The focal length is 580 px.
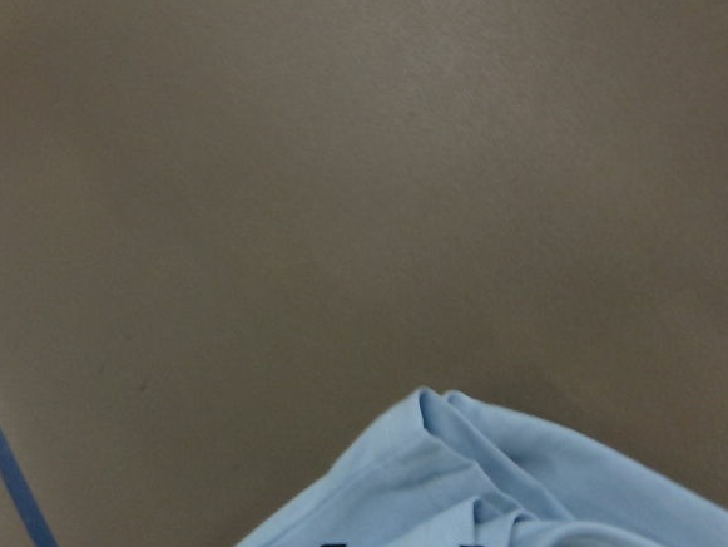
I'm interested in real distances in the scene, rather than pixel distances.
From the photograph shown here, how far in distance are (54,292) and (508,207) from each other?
0.194 metres

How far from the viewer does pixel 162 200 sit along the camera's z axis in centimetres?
24.1

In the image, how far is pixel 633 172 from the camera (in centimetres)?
19.4

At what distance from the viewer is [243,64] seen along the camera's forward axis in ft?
0.779

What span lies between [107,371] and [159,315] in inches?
1.32

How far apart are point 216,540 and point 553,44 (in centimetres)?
22.0

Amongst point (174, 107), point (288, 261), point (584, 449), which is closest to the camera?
point (584, 449)

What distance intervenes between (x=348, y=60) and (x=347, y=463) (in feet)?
0.492

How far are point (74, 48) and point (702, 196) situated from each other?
0.867ft

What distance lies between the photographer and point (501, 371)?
0.645 ft

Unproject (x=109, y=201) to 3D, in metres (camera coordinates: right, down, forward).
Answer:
(-0.110, -0.031, 0.248)

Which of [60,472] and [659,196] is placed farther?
[60,472]

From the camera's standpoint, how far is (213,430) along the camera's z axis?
22.4 centimetres

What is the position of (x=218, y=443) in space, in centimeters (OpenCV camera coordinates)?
(-5.6, 6.5, 22.3)

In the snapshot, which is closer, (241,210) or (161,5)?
(241,210)

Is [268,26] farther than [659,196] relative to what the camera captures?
Yes

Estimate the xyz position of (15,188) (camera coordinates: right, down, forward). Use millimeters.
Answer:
(-160, -39, 262)

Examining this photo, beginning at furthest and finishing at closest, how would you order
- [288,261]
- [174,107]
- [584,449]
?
[174,107] → [288,261] → [584,449]

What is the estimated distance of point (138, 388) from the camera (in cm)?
23.5

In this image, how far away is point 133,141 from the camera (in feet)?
0.813

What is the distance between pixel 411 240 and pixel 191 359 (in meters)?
0.100

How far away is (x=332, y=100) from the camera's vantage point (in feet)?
0.739

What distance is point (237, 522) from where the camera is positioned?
8.57 inches
